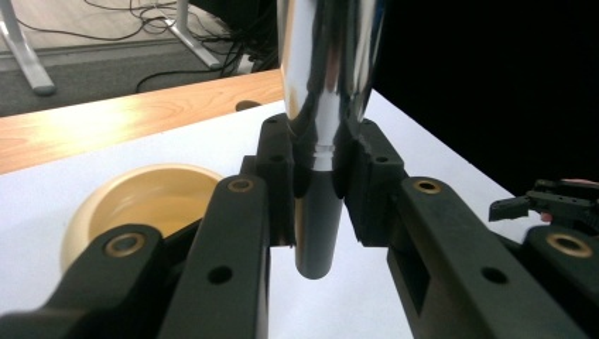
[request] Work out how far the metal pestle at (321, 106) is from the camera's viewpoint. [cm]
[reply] 8.2 cm.
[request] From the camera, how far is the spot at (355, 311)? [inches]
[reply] 10.5 in.
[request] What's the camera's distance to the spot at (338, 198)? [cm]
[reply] 10.6 cm.
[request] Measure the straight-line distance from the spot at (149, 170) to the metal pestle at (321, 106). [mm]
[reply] 141 mm.
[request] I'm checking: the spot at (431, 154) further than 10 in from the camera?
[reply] Yes.
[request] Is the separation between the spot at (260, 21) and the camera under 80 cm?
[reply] No.
